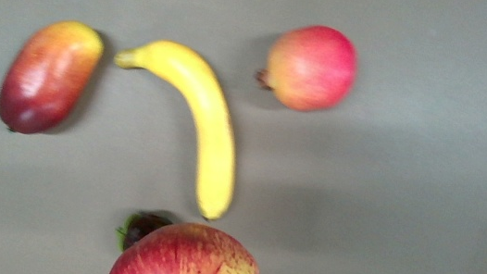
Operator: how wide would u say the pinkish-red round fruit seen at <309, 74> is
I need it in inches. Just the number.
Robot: 3
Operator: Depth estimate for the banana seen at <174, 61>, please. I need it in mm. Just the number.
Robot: 332
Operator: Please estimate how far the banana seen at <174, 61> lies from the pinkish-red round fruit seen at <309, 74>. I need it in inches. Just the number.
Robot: 5
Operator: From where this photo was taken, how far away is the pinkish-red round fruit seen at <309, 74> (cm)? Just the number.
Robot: 30
